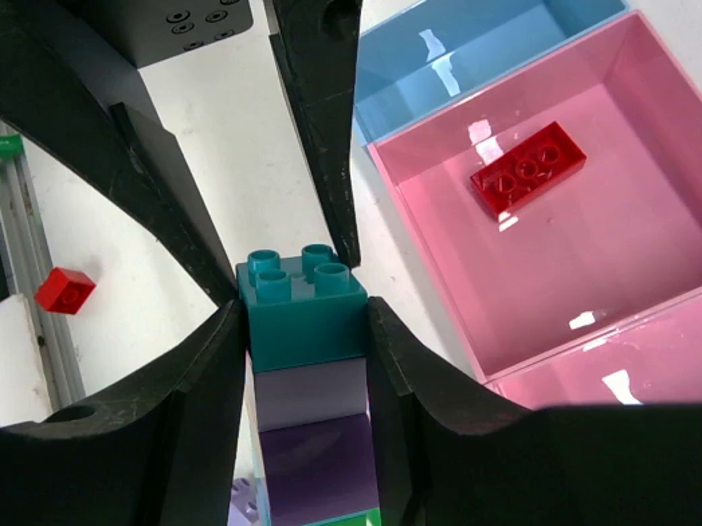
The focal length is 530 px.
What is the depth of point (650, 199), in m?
0.328
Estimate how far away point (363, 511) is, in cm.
14.3
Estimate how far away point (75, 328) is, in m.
0.439
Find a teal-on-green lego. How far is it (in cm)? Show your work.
Location: (306, 302)
Edges: (248, 312), (366, 295)
Apparent size = sqrt((366 - 248)^2 + (312 - 295)^2) = 119 px
Physical size ≈ 3.1 cm
Depth = focal length * physical size / apparent size = 530 * 3.1 / 119 = 13.8 cm
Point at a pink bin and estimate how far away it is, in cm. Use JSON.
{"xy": [602, 293], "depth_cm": 32.4}
